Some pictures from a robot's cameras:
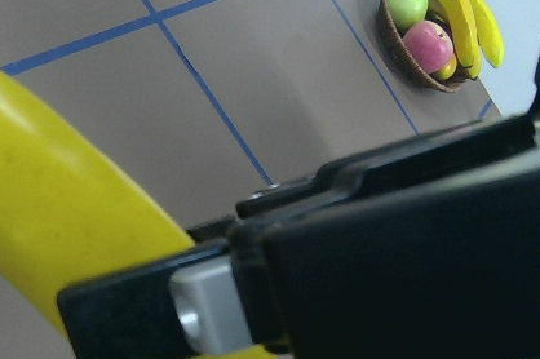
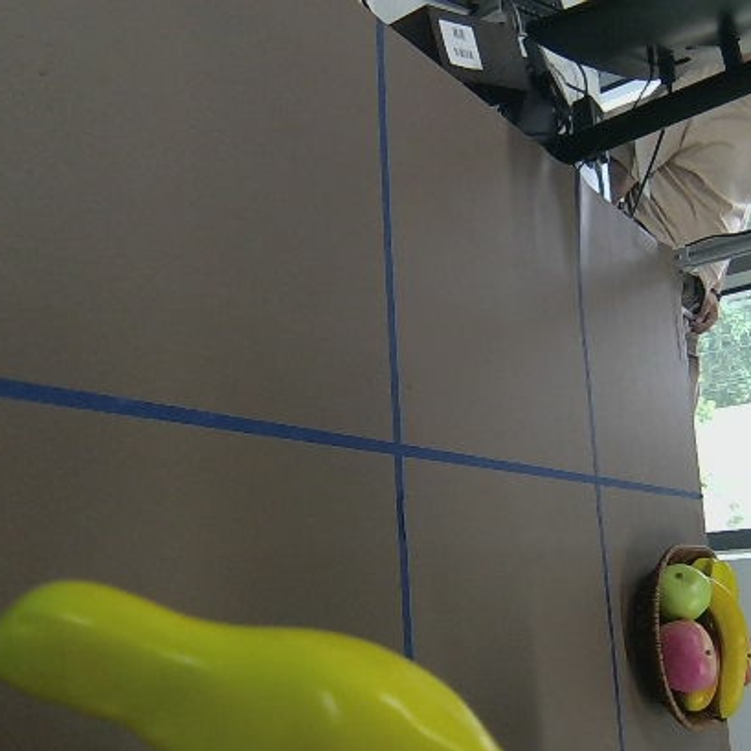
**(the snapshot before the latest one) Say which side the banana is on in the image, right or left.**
left

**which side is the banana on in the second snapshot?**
right

